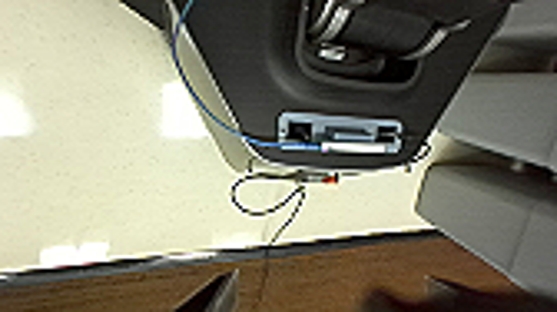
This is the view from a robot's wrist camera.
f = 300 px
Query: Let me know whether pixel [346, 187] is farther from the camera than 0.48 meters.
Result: Yep.
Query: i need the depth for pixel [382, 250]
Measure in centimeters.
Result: About 106.8 centimeters.
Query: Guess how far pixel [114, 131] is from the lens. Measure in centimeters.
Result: 69.7 centimeters from the camera.
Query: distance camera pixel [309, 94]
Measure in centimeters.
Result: The depth is 43.0 centimeters.
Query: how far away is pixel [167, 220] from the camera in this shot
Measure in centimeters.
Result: Roughly 79.1 centimeters.
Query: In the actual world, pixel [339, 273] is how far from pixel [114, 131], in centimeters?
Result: It's about 81.9 centimeters.
